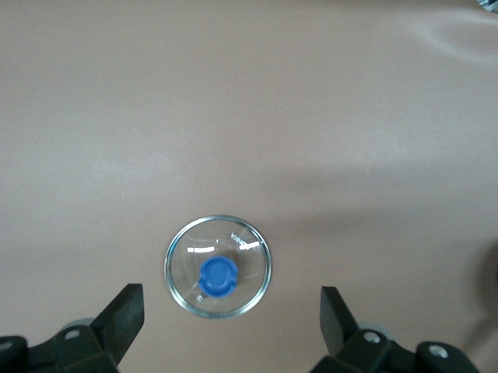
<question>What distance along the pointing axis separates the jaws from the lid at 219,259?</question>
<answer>Still 11.0 inches.</answer>
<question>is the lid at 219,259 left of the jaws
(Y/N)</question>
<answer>Y.</answer>
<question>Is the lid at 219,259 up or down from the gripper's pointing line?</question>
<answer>Move down.</answer>
